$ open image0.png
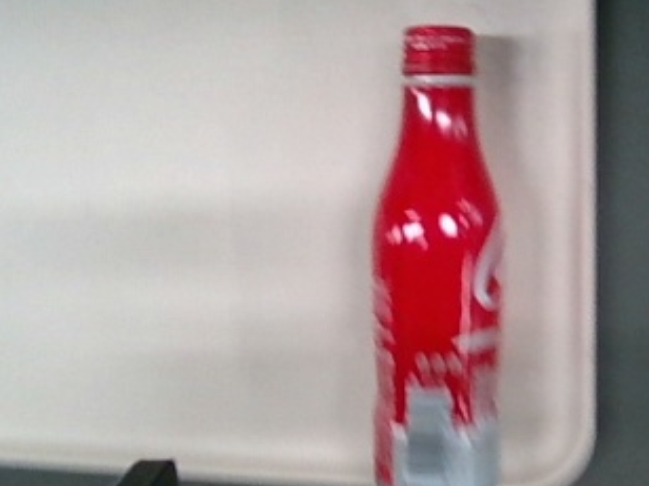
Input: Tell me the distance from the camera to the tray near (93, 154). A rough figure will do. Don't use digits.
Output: Three hundred ninety-five millimetres
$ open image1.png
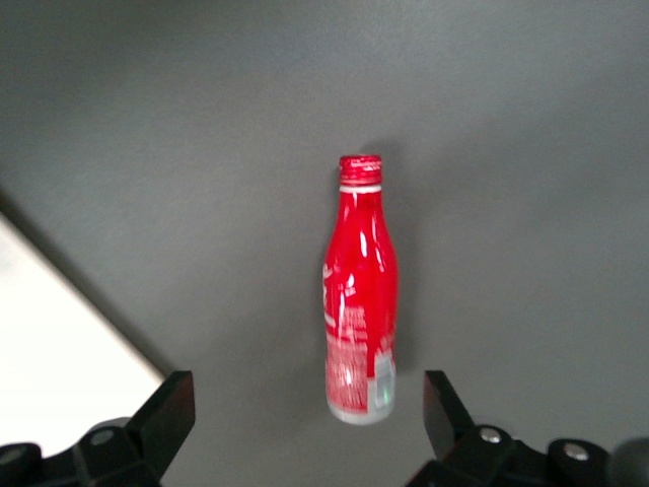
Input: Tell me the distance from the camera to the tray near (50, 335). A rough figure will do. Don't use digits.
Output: Three hundred eight millimetres
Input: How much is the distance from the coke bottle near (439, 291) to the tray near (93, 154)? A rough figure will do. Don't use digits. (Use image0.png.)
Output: One hundred seventy-nine millimetres
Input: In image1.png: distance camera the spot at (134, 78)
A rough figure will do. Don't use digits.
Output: Two hundred sixty-one millimetres
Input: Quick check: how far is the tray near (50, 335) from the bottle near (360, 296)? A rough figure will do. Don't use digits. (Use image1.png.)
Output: Two hundred fifty-two millimetres
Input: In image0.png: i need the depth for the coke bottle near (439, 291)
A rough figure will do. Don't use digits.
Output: Three hundred twenty millimetres
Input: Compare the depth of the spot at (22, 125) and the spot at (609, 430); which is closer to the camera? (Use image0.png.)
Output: The spot at (609, 430)
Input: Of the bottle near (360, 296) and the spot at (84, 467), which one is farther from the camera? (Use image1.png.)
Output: The bottle near (360, 296)
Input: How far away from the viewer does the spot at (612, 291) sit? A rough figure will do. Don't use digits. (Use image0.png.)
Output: Three hundred thirty-three millimetres
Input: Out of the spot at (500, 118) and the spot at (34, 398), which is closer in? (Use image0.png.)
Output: The spot at (500, 118)
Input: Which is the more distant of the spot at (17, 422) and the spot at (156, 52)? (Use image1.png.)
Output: The spot at (17, 422)
